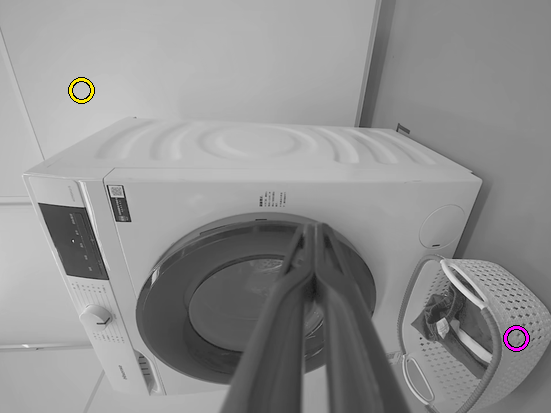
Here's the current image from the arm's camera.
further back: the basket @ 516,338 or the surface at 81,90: the surface at 81,90
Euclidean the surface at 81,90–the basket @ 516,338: 125.1cm
